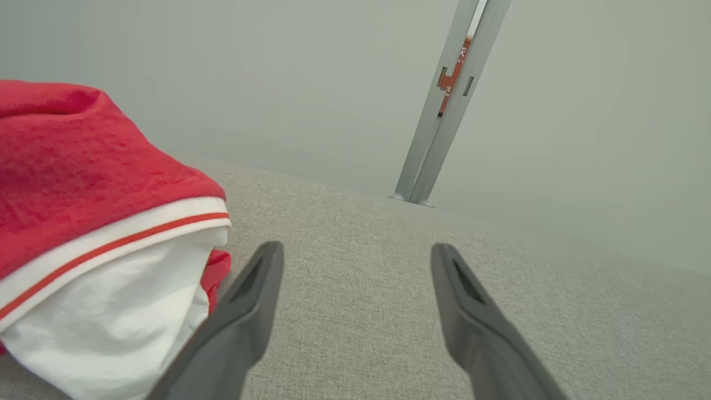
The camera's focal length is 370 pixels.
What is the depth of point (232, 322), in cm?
7.6
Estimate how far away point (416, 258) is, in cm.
35.6
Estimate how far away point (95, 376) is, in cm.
16.7
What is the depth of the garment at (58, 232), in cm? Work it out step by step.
Physical size: about 12.9 cm
Endpoints: (19, 360), (103, 92)
Size in the image = sqrt((103 - 19)^2 + (360 - 92)^2) = 281 px
Depth = focal length * physical size / size in the image = 370 * 12.9 / 281 = 17.0 cm
